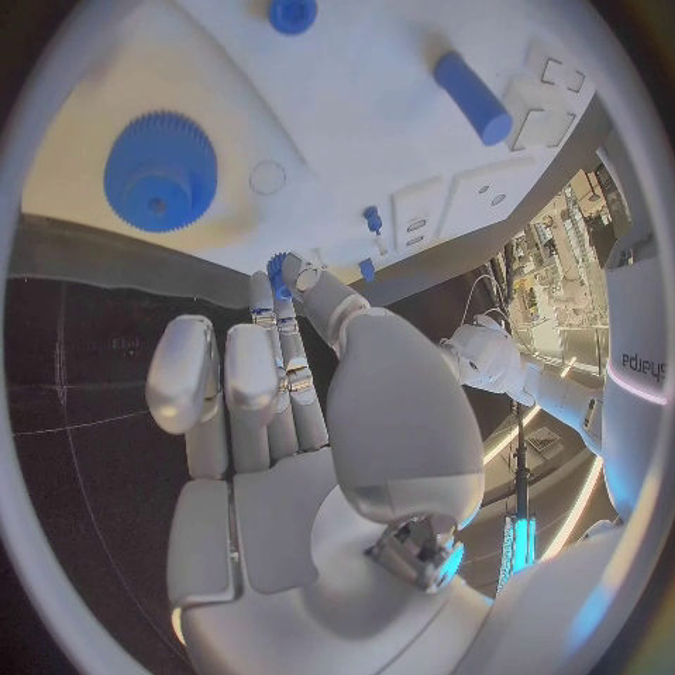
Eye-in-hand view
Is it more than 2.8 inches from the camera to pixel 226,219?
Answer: yes
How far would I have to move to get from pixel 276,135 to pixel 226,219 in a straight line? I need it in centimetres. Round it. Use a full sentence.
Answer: The distance of pixel 276,135 from pixel 226,219 is about 6 centimetres.
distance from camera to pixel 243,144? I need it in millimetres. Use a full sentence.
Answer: The range from the camera to pixel 243,144 is 73 millimetres.
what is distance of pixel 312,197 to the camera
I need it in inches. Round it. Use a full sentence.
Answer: The z-distance from the camera to pixel 312,197 is 5 inches.
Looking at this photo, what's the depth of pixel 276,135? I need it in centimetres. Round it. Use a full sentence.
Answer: The distance between the lens and pixel 276,135 is 8 centimetres.
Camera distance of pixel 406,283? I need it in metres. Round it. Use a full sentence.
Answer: The z-distance from the camera to pixel 406,283 is 0.50 metres.
